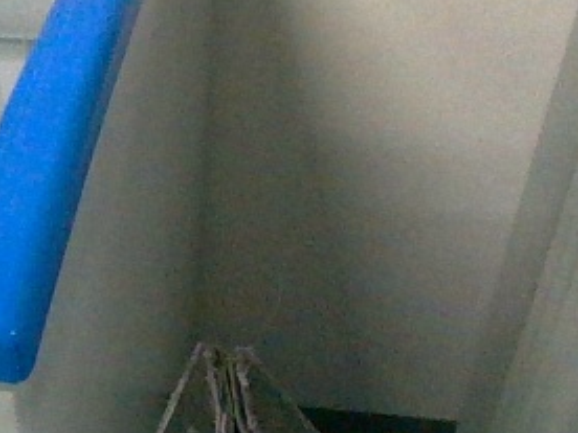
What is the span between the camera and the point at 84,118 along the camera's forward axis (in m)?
0.292

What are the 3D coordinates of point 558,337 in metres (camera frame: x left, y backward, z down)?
(-0.215, -0.725, 0.098)

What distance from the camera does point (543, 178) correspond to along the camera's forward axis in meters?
0.817

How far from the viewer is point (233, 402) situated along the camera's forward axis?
0.283 feet

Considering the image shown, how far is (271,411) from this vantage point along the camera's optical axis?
8.6 centimetres

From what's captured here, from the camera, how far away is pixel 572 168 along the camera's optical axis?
767 millimetres

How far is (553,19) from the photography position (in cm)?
75.6

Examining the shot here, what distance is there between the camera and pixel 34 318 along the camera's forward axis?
0.757 ft

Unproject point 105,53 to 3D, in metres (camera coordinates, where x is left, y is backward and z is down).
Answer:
(0.073, -0.323, -0.065)

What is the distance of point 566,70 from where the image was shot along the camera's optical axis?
2.509 ft

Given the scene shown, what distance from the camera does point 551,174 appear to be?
31.54 inches

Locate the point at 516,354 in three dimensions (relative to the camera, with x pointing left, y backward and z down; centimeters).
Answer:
(-21.1, -84.1, 13.1)
